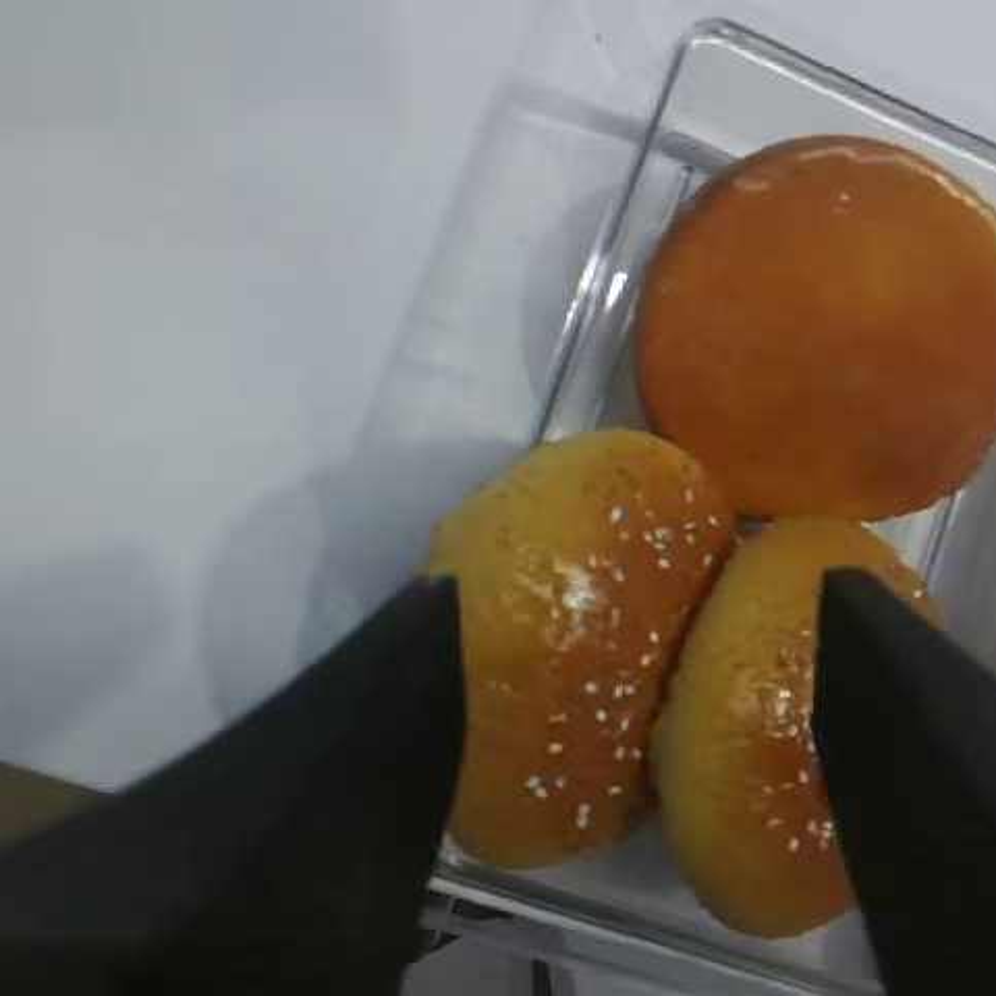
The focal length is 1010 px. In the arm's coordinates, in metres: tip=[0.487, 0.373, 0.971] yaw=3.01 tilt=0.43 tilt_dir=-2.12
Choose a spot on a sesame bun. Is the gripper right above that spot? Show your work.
Sesame bun: at (745, 814)
Spot straight below the gripper: (565, 613)
Error right in the image ≈ 0.035 m
Error up in the image ≈ -0.041 m
Image right, in the arm's axes = (cos(yaw), sin(yaw)) = (cos(3.01), sin(3.01)) = (-0.991, 0.131)
Image up, in the arm's axes = (-sin(yaw), cos(yaw)) = (-0.131, -0.991)
Move = error right · image right + error up · image up = 0.035 · (-0.991, 0.131) + (-0.041) · (-0.131, -0.991) = (-0.029, 0.045) m
Goal = tip + move = (0.487, 0.373) + (-0.029, 0.045) = (0.458, 0.418) m
Distance to move = √((-0.029)² + 0.045²) = 0.054 m
Lined up (within 0.02 m)? 0.054 ≥ 0.02, so no
